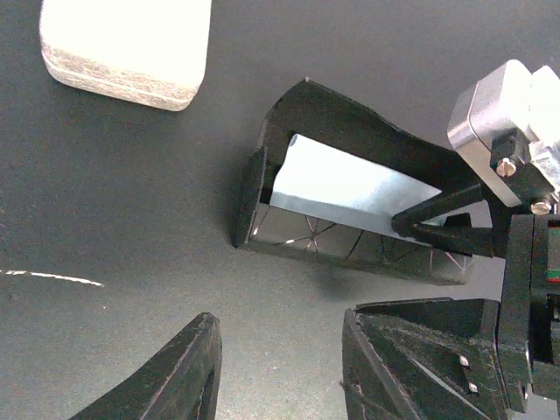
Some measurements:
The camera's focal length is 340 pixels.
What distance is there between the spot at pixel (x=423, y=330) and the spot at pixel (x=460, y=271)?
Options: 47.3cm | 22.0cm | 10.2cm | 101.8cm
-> 10.2cm
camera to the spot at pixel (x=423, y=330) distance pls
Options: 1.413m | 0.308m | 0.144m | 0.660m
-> 0.144m
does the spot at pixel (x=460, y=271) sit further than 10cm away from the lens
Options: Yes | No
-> Yes
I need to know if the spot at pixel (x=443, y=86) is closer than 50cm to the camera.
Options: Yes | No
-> Yes
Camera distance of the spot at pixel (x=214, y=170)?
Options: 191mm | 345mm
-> 191mm
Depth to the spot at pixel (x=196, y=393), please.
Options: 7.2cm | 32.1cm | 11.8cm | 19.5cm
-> 7.2cm
